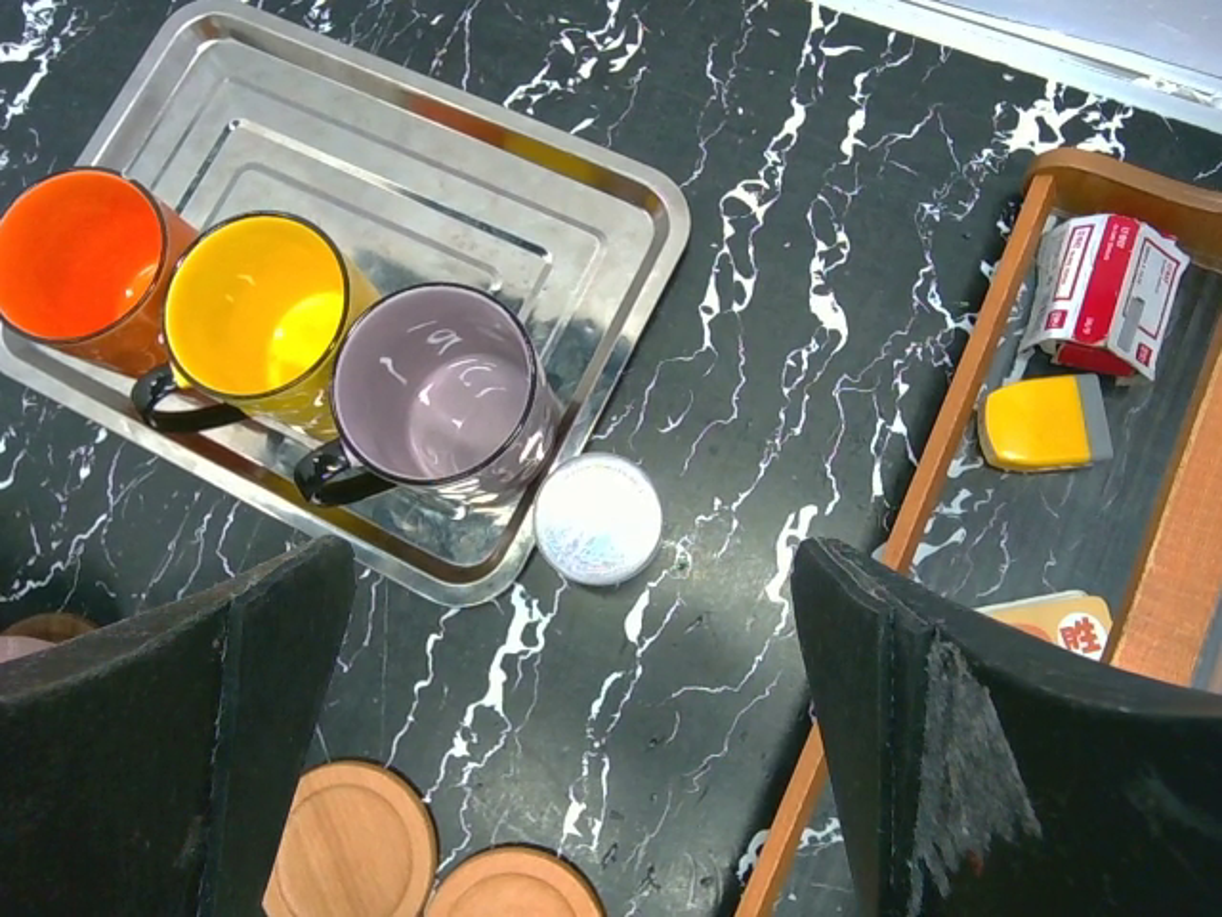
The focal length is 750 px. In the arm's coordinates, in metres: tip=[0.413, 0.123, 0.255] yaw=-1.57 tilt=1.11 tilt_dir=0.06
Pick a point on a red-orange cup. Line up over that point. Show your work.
Red-orange cup: at (90, 247)
Going straight down, the gripper lands at: (635, 603)
Gap right in the image: about -0.272 m
Gap up in the image: about 0.176 m
Image right, in the arm's axes = (cos(yaw), sin(yaw)) = (cos(-1.57), sin(-1.57)) = (0.001, -1.000)
Image up, in the arm's axes = (-sin(yaw), cos(yaw)) = (1.000, 0.001)
Move = gap right * image right + gap up * image up = -0.272 * (0.001, -1.000) + 0.176 * (1.000, 0.001) = (0.176, 0.272) m
Target = tip + move = (0.413, 0.123) + (0.176, 0.272) = (0.589, 0.395) m
Length of the move = sqrt(0.176^2 + 0.272^2) = 0.324 m
Lined up to begin with (within 0.02 m)? 0.324 >= 0.02, so no
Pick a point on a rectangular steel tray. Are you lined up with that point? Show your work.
Rectangular steel tray: at (243, 109)
Going straight down, the gripper lands at: (635, 603)
Gap right in the image: about -0.233 m
Gap up in the image: about 0.292 m
Image right, in the arm's axes = (cos(yaw), sin(yaw)) = (cos(-1.57), sin(-1.57)) = (0.001, -1.000)
Image up, in the arm's axes = (-sin(yaw), cos(yaw)) = (1.000, 0.001)
Move = gap right * image right + gap up * image up = -0.233 * (0.001, -1.000) + 0.292 * (1.000, 0.001) = (0.292, 0.233) m
Target = tip + move = (0.413, 0.123) + (0.292, 0.233) = (0.705, 0.356) m
Length of the move = sqrt(0.292^2 + 0.233^2) = 0.374 m
Lined up (within 0.02 m)? 0.374 >= 0.02, so no
